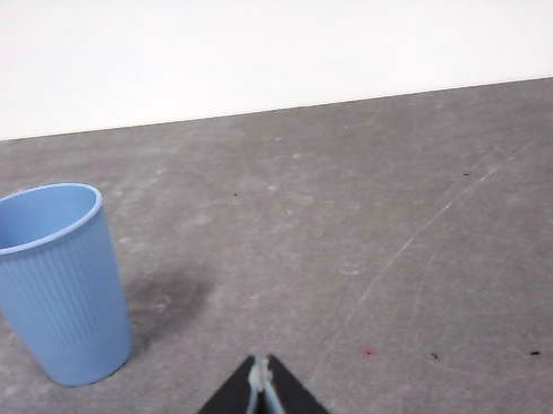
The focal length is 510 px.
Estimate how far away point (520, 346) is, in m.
0.287
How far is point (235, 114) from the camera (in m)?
0.760
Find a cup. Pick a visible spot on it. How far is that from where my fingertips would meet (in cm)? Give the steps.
Where the fingertips would meet: pixel (261, 368), depth ~ 13.4 cm
Cup: pixel (50, 284), depth ~ 27.0 cm
Forward = object depth - fingertip depth = 27.0 - 13.4 = 13.6 cm
Right of the fingertips ~ -11.1 cm
Down from the fingertips ~ -1.8 cm
Distance = sqrt(forward**2 + right**2 + down**2) = sqrt(13.6**2 + (-11.1)**2 + (-1.8)**2) = 17.6 cm
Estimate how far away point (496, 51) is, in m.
0.659
